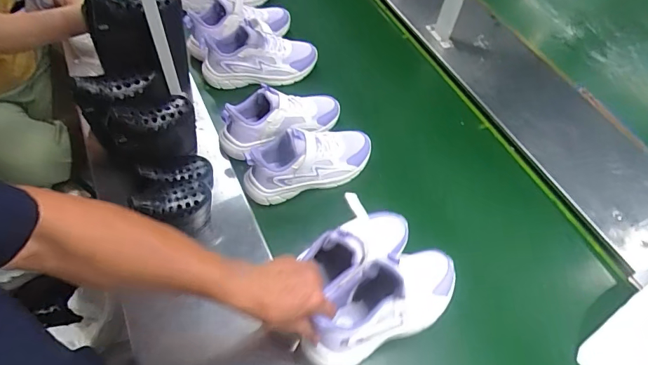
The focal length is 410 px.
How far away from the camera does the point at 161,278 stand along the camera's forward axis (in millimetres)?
414

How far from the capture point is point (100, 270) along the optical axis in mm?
391

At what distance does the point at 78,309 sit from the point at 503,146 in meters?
0.966

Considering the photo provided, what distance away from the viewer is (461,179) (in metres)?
0.937

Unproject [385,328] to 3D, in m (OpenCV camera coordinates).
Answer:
(0.084, 0.200, 0.560)

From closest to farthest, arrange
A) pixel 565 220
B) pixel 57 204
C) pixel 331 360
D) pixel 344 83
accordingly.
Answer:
pixel 57 204, pixel 331 360, pixel 565 220, pixel 344 83

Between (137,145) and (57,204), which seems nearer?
(57,204)

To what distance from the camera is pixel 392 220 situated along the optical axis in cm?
66.7

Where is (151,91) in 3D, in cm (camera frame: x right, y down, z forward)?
(-32.8, -17.3, 78.1)

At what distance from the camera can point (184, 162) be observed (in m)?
0.730

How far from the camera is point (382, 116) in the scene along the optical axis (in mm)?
1130

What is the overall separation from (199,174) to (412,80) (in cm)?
64.5

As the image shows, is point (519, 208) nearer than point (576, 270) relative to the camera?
No

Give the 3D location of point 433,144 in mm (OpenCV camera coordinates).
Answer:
(268, -94, 1009)

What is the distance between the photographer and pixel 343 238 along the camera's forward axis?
0.553 metres

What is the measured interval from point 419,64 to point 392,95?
4.24 inches

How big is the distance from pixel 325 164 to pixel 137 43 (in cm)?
38.5

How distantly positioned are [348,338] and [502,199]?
0.514 m

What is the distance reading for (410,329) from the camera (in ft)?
1.961

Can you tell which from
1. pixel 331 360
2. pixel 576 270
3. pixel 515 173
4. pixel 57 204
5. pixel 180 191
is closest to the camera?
pixel 57 204

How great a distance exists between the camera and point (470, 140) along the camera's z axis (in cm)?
95.0

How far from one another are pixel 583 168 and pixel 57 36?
1147 millimetres

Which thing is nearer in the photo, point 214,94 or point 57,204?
point 57,204
